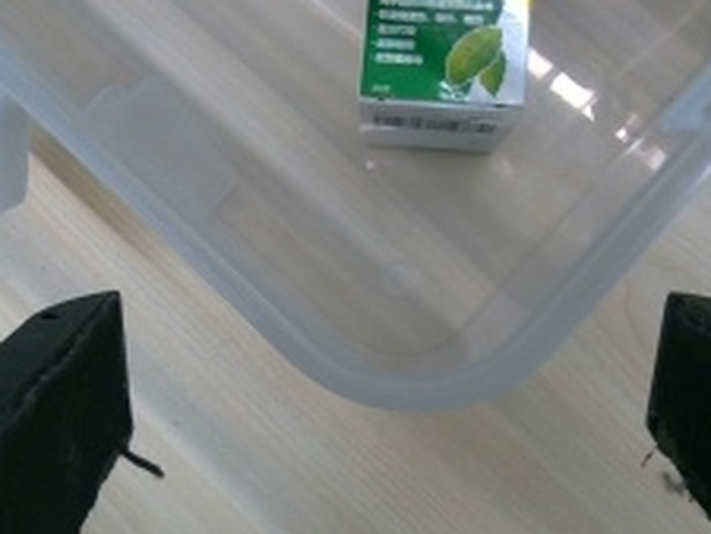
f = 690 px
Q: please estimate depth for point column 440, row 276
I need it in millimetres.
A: 233 mm
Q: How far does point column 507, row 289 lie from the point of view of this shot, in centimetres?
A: 23.2 cm
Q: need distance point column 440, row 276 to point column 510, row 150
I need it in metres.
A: 0.049 m
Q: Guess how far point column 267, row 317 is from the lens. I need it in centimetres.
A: 13.2 cm
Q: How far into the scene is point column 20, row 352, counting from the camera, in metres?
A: 0.077 m
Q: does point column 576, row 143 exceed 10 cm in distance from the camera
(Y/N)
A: Y
